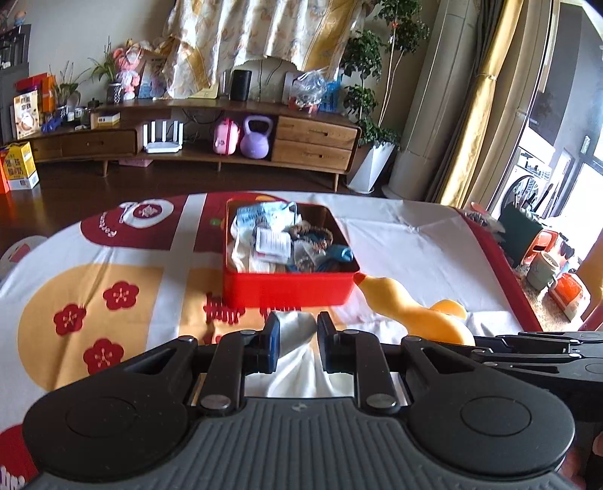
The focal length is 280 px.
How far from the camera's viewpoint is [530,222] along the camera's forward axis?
558 mm

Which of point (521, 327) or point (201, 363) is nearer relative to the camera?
point (201, 363)

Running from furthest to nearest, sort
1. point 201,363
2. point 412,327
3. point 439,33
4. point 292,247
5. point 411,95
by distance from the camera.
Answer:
1. point 411,95
2. point 439,33
3. point 292,247
4. point 412,327
5. point 201,363

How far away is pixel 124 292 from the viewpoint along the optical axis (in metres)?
0.34

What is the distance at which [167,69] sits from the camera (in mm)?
1358

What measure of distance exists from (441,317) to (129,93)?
2042 millimetres

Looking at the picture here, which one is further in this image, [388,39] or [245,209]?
[388,39]

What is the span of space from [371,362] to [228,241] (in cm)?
34.5

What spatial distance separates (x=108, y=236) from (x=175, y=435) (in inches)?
19.19

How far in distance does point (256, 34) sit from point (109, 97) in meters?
1.00

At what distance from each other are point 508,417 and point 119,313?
1.290 ft

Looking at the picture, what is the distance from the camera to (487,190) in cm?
163.0

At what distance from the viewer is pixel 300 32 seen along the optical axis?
4.457 feet

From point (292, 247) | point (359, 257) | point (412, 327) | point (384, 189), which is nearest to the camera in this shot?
point (412, 327)

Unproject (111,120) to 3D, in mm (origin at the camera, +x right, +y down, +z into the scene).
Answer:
(-1143, -801, 1314)

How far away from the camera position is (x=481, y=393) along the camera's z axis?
2.13 inches

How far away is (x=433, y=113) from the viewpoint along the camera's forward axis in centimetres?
156.0

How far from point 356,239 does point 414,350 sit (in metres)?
0.48

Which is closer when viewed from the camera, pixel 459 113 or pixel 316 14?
pixel 316 14

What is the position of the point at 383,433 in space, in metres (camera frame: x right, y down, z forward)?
(0.018, 0.038, 0.048)

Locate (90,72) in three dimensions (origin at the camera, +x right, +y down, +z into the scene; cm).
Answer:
(-144.4, -124.0, 125.3)

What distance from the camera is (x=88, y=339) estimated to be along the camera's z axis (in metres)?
0.27

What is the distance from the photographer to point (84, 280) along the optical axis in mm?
332
